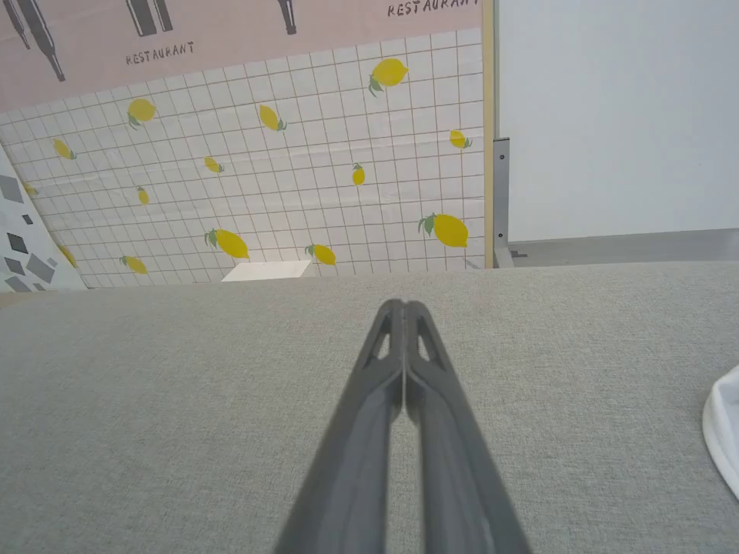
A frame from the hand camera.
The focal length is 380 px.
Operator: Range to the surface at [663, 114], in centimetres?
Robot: Around 86 cm.
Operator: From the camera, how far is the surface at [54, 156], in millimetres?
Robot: Around 1028 mm.
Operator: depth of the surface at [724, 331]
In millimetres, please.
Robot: Around 276 mm.
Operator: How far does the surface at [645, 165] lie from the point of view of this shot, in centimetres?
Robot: Around 92 cm.
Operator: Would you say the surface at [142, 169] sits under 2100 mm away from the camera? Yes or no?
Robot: Yes.
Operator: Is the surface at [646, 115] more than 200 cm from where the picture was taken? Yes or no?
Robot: No.
